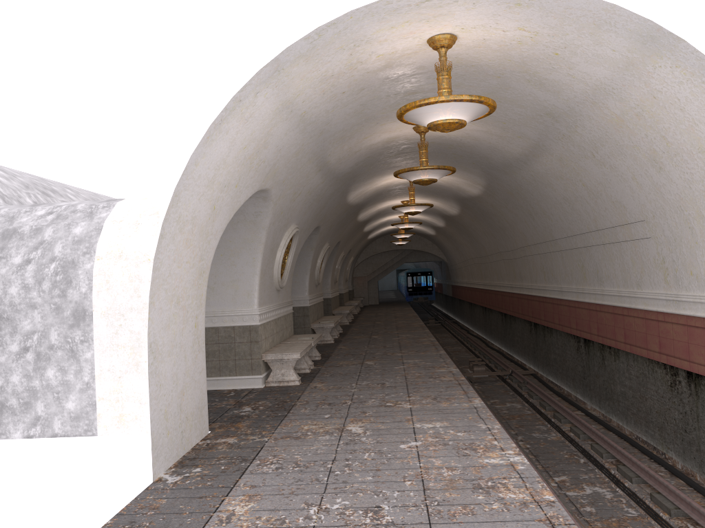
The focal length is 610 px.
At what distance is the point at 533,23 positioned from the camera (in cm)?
571

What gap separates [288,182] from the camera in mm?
8804

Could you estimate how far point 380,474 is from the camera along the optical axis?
197 inches

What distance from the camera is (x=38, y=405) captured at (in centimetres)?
688

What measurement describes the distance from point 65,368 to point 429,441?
4.13 m

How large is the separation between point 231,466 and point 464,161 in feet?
28.1

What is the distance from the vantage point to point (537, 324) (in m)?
15.2

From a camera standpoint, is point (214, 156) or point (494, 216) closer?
point (214, 156)

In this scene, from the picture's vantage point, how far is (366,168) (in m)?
12.2

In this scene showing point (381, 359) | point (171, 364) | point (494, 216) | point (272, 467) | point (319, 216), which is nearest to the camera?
point (272, 467)

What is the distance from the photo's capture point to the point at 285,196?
9187mm

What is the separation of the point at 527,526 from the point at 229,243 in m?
6.52

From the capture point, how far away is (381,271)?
35553mm

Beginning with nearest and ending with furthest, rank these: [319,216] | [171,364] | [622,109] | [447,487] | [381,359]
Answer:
1. [447,487]
2. [171,364]
3. [622,109]
4. [381,359]
5. [319,216]

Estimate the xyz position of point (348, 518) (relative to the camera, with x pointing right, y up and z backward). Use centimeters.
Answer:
(-3, -172, -411)

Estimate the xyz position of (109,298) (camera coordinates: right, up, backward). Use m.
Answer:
(-2.73, -0.39, -6.87)

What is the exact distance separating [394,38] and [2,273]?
16.7 feet

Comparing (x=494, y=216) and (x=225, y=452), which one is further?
(x=494, y=216)

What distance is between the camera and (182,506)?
4.50 meters

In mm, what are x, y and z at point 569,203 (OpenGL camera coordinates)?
(3664, 1016, -10298)

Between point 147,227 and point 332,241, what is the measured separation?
11011mm

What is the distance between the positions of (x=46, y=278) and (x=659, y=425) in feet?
26.8

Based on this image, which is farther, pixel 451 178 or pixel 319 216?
pixel 451 178
